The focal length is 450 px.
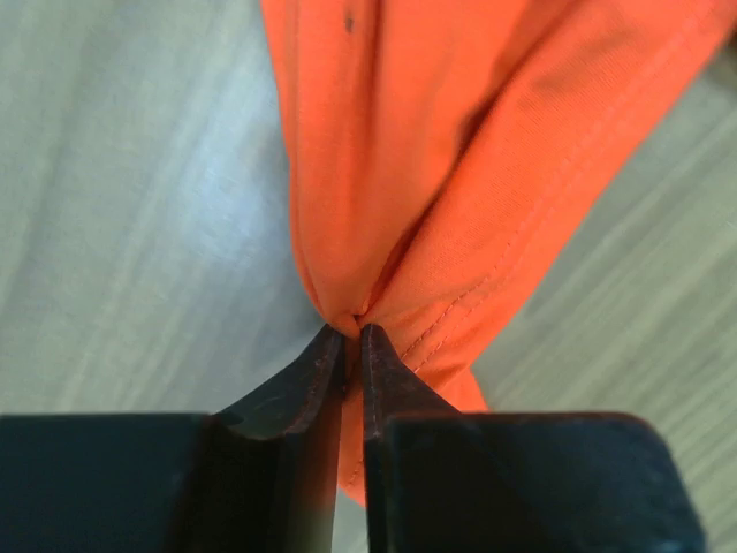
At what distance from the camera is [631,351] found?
15.8cm

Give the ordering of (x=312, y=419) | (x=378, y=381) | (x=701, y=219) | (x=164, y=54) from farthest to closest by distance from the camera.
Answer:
(x=701, y=219)
(x=164, y=54)
(x=378, y=381)
(x=312, y=419)

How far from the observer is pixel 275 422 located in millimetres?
70

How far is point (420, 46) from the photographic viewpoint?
11.4 centimetres

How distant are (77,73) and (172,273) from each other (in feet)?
0.193

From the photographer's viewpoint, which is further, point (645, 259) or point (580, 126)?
point (645, 259)

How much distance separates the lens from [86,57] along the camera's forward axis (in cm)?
11.5

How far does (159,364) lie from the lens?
0.155 metres

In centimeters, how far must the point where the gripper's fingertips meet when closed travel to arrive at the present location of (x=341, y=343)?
2.5

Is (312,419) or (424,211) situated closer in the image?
(312,419)

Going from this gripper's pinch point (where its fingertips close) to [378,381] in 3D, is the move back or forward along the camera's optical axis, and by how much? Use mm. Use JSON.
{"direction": "back", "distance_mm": 57}

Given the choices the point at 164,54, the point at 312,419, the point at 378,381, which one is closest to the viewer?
the point at 312,419

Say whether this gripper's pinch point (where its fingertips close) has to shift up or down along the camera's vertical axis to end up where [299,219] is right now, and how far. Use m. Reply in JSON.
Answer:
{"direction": "up", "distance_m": 0.035}

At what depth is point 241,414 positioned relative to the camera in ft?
0.245

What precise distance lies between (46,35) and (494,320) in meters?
0.148

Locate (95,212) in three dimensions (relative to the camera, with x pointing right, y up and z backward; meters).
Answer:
(-0.082, 0.021, -0.132)

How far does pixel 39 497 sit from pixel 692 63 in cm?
15.7

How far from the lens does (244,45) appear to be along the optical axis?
11.5cm

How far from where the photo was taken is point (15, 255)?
13.7 centimetres

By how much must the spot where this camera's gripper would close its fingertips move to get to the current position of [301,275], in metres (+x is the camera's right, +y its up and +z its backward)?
(-0.016, 0.018, 0.010)

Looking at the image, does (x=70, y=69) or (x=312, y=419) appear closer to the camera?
(x=312, y=419)

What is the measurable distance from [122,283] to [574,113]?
5.64 inches

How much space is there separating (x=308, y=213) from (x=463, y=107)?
0.170ft

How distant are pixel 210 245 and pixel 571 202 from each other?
0.110 metres

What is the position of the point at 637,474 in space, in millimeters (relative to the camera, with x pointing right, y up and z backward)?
(18, -13, -30)

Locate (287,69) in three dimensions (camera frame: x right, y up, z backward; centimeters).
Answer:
(-2.2, 5.5, -11.6)

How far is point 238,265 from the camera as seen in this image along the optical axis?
14.0 centimetres
